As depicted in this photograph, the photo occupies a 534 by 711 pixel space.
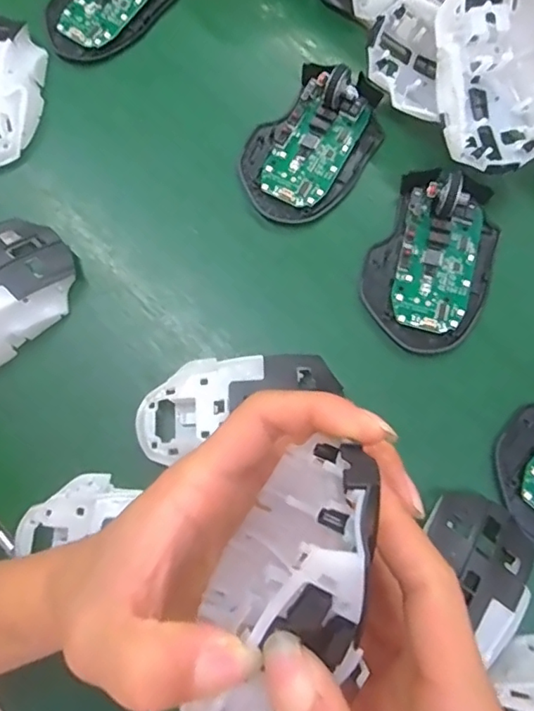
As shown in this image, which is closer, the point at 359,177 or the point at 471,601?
the point at 471,601

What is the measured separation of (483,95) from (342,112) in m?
0.088

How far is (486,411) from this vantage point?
310mm

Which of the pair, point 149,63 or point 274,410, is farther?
point 149,63

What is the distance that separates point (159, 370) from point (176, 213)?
0.344 feet

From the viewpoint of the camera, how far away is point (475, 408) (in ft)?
1.019

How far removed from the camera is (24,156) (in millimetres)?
373

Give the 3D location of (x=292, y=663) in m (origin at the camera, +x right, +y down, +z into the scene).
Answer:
(0.007, 0.088, 0.159)

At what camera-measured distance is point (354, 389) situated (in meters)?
0.322

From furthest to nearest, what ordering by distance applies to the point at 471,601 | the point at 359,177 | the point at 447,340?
1. the point at 359,177
2. the point at 447,340
3. the point at 471,601

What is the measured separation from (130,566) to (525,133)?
1.036 ft

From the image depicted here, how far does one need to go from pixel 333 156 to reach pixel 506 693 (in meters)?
0.313

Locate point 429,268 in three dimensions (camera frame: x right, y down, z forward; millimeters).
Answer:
(99, -53, 327)

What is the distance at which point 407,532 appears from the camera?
0.170 meters

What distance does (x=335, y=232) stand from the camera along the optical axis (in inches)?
13.50

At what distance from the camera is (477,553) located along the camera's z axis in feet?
0.883

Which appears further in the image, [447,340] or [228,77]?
[228,77]

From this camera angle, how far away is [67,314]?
344mm

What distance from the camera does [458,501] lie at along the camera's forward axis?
28.3cm

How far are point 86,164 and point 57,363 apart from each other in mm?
137

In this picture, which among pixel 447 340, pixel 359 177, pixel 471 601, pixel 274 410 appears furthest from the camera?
pixel 359 177

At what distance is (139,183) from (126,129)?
45 millimetres

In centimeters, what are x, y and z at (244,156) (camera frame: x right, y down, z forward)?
(-1.5, -13.3, 35.9)
